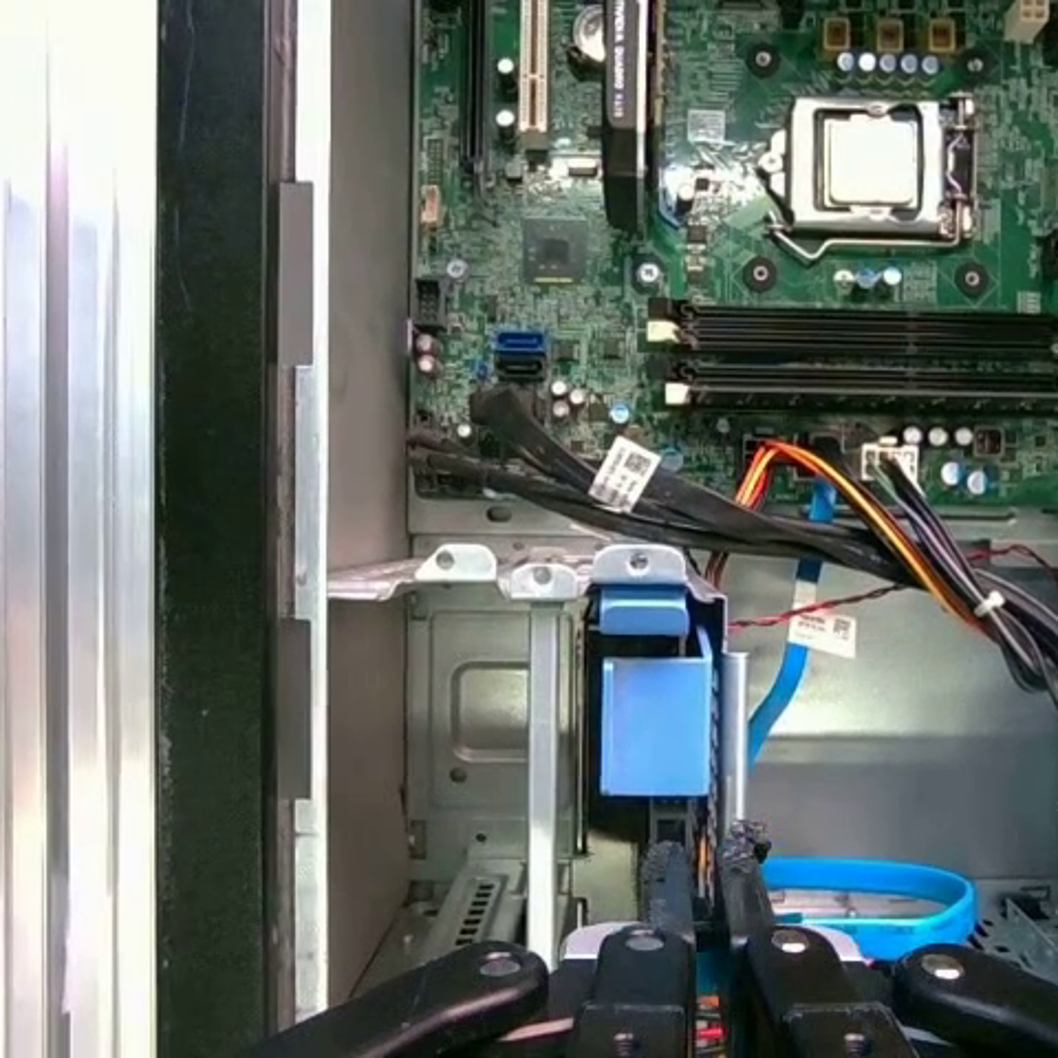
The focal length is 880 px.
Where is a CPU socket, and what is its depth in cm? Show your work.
Location: (860, 170)
Edge pixels: (763, 178), (973, 178)
Span in the image = 973 - 763 = 210 px
Physical span ~ 7.3 cm
Distance from the camera = focal length * physical span / span in the image = 880 * 7.3 / 210 = 30.6 cm
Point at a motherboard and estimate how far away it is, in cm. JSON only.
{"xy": [724, 225], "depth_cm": 30.2}
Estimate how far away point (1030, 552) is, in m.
0.308
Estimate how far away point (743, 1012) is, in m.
0.108
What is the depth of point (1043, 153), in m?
0.304
